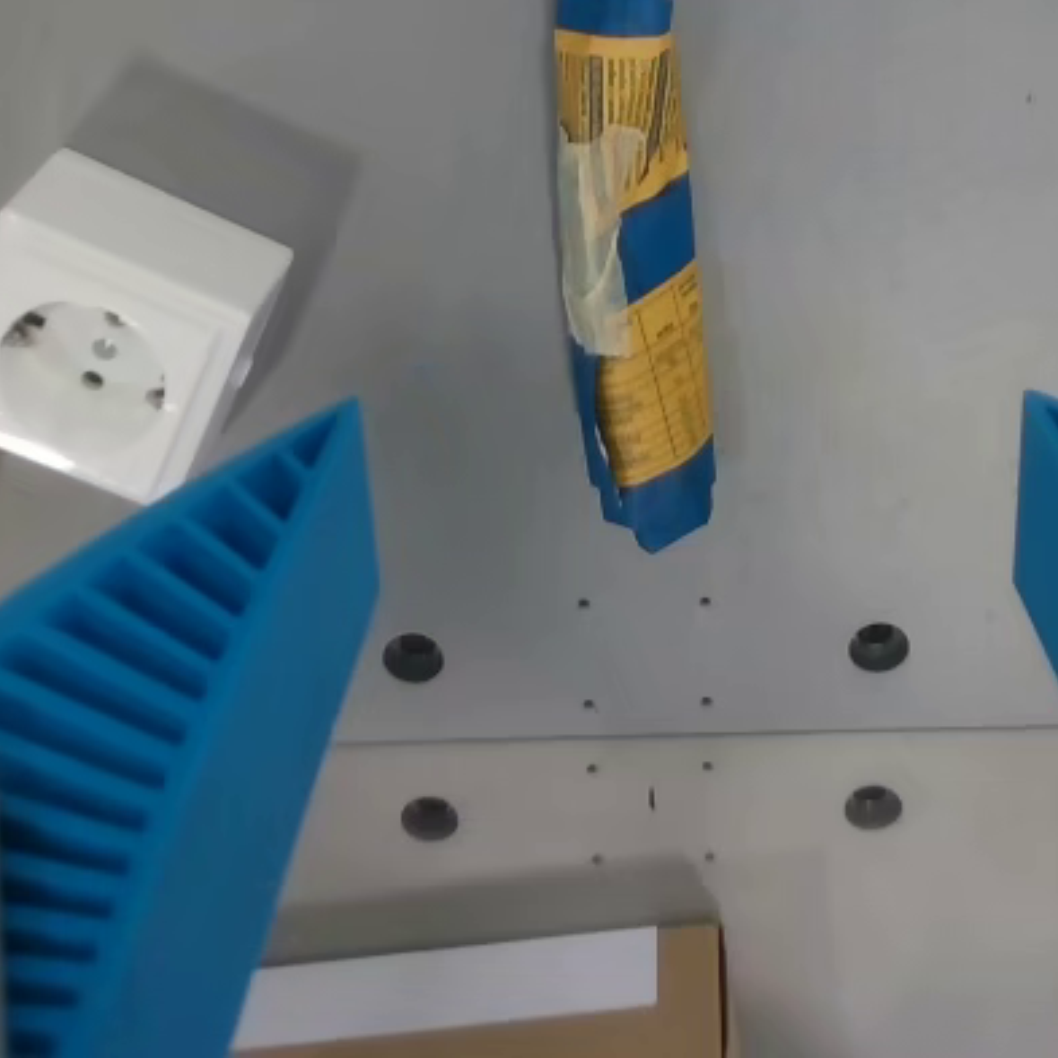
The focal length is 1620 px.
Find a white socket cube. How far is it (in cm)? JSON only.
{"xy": [117, 316], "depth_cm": 40.9}
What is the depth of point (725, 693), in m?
0.50
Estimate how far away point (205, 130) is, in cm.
41.9
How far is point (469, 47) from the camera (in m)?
0.41
